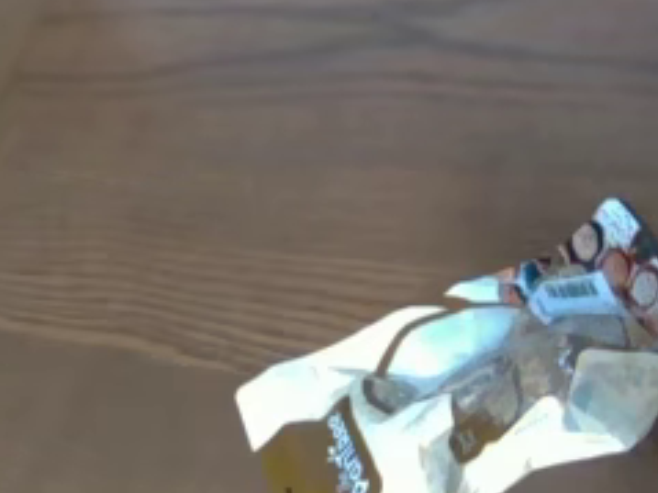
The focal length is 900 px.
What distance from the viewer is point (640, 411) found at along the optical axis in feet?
1.324

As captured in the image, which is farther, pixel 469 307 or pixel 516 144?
pixel 516 144

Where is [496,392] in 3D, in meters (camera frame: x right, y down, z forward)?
(0.076, 0.068, 0.426)

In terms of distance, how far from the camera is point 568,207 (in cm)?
50.5

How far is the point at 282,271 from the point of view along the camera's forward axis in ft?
1.779

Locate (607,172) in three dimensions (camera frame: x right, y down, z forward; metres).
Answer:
(0.147, -0.039, 0.510)

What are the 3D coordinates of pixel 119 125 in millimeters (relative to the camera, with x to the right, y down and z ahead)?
(-155, -89, 654)

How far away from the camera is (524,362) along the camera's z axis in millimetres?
429

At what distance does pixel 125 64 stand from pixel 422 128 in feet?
0.839

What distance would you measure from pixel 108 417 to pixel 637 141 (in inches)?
13.26

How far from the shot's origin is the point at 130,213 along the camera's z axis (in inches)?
23.83

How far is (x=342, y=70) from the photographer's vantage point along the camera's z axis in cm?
60.9

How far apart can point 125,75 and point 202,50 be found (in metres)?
0.066

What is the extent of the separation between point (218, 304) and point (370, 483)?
0.171 m

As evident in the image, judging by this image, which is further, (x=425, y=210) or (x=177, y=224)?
(x=177, y=224)

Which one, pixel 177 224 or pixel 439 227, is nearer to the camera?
pixel 439 227

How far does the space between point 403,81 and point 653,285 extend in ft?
0.722

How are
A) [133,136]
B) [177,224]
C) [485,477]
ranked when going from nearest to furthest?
[485,477] → [177,224] → [133,136]

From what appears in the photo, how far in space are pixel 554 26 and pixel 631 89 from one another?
70 mm

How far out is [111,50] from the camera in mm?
700

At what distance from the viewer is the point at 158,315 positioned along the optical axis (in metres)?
0.554

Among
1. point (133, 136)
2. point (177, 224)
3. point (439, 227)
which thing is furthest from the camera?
point (133, 136)

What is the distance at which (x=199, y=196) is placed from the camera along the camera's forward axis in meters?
0.594
